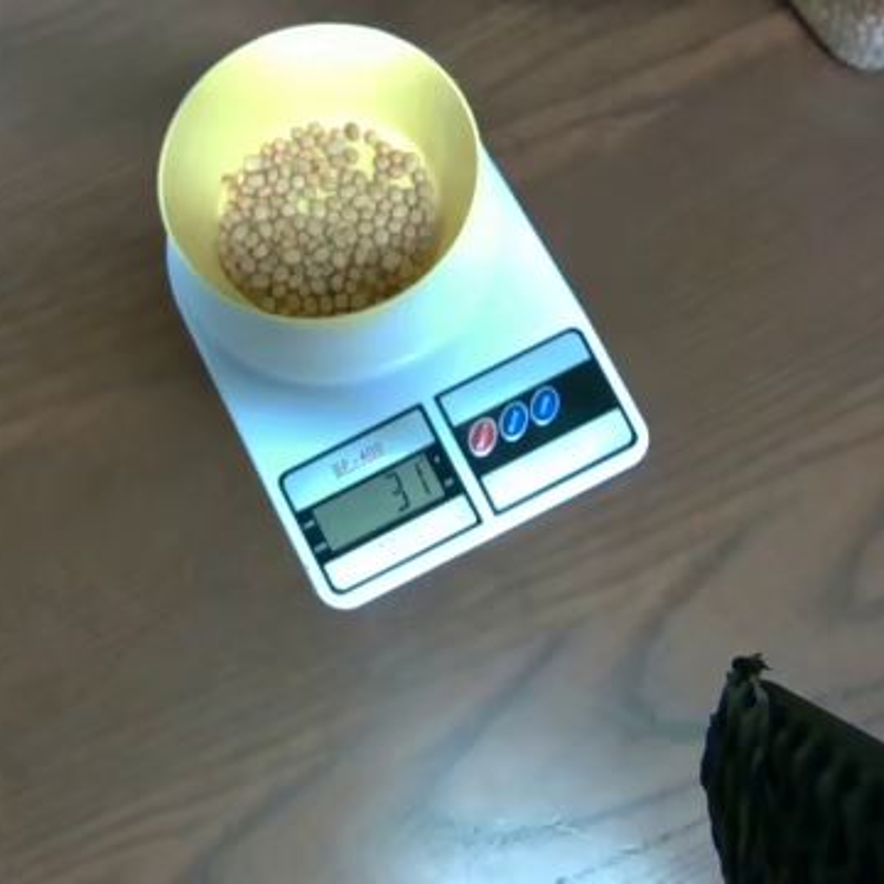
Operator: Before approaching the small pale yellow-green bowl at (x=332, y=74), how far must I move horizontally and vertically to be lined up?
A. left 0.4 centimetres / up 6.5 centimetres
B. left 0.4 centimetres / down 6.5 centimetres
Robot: A
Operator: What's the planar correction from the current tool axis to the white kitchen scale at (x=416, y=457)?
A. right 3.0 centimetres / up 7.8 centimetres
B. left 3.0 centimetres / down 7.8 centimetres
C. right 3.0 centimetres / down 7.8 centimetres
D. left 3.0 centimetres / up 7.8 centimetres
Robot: C
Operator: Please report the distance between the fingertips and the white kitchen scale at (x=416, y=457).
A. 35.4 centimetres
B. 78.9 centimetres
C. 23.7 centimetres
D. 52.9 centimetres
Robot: C
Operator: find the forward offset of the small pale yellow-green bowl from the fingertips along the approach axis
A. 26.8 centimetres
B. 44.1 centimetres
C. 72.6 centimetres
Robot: A
